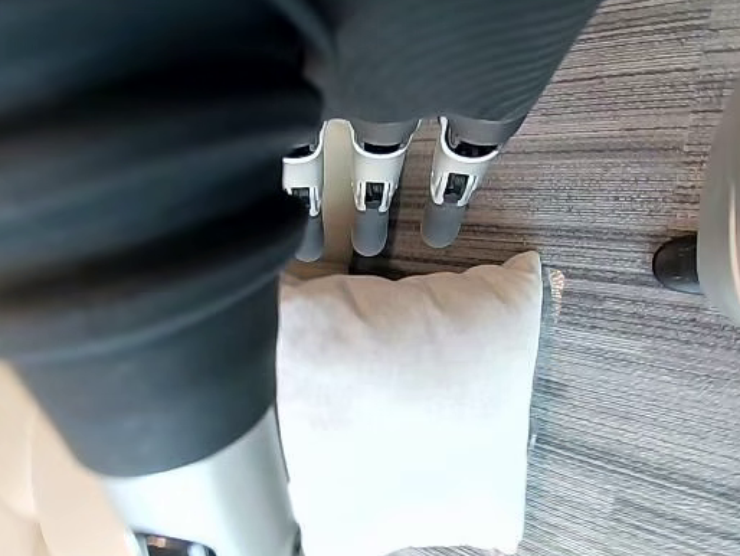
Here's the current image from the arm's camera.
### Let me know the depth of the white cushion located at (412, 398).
Depth: 474 millimetres.

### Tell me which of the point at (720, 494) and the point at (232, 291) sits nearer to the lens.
It looks like the point at (232, 291) is nearer.

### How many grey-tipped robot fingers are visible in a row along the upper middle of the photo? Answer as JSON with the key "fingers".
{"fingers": 3}

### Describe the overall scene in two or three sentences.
A robot hand with dark and pale parts reaches in from the top and left, close to a white cushion. The cushion is on a streaky grey floor. At the right edge is part of a pale, curved object with a black rounded piece sticking out.

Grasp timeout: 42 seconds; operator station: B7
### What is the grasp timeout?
42 seconds

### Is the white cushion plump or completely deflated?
The white cushion is plump.

